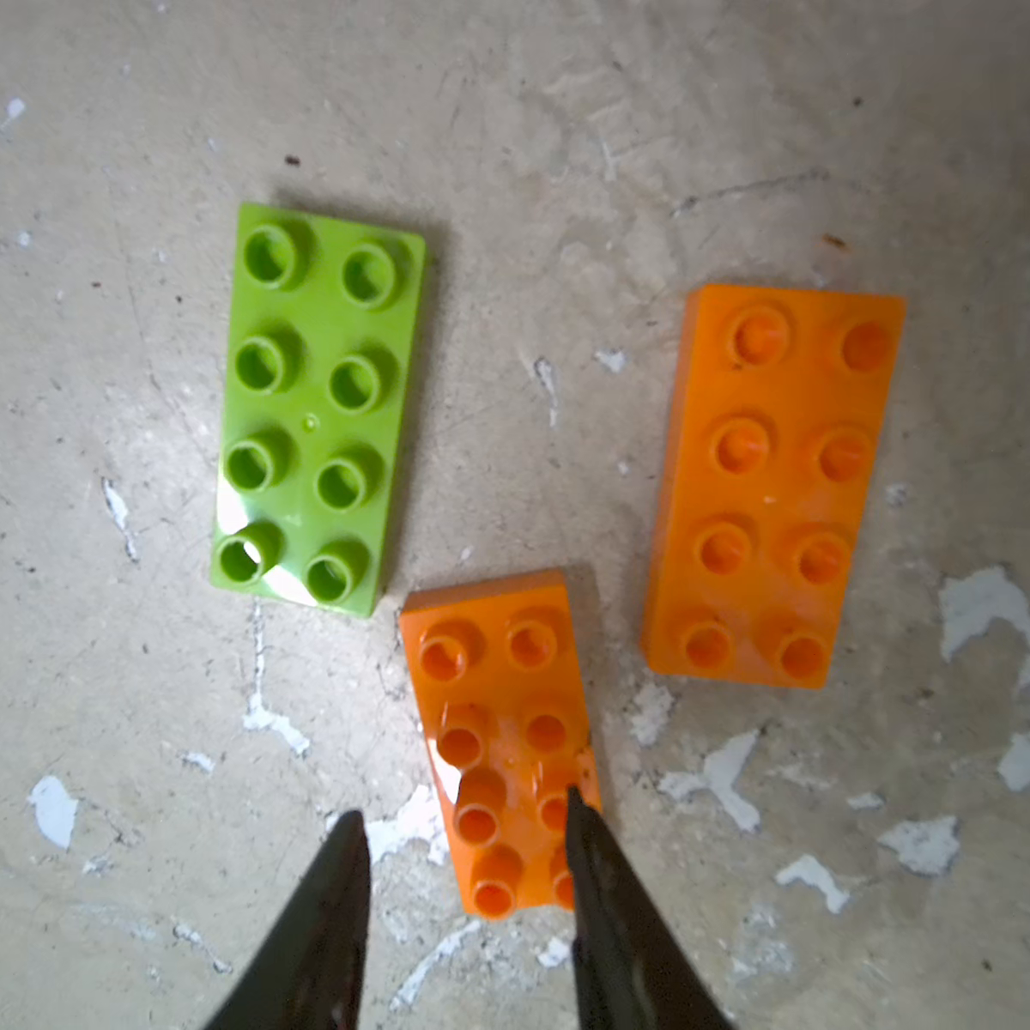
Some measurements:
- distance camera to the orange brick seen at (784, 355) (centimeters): 9.3
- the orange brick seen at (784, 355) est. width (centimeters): 3.3
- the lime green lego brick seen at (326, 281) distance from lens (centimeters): 9.6
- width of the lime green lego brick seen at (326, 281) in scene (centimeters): 3.1
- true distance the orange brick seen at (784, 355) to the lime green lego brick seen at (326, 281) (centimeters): 7.5
